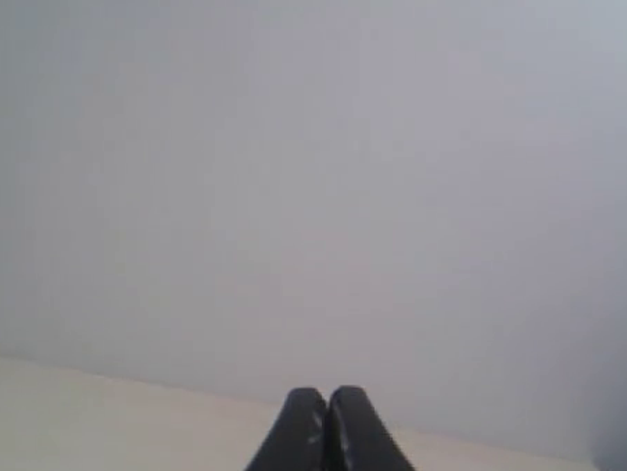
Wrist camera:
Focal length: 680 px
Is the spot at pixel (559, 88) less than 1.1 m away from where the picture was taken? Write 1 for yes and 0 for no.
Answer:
1
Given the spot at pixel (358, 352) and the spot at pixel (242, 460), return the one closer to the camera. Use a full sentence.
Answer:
Looking at the spot at pixel (358, 352) and the spot at pixel (242, 460), the camera sits closer to the spot at pixel (242, 460).
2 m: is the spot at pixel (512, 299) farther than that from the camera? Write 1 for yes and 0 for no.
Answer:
0
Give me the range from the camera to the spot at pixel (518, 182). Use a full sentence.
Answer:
The range from the camera to the spot at pixel (518, 182) is 0.658 m.
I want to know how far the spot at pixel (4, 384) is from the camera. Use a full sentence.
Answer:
The range from the camera to the spot at pixel (4, 384) is 0.620 m.
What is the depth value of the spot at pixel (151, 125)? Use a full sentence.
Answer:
Seen from the camera, the spot at pixel (151, 125) lies at a depth of 0.631 m.
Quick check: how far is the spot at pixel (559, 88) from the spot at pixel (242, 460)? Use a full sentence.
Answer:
From the spot at pixel (559, 88) to the spot at pixel (242, 460) it is 0.444 m.
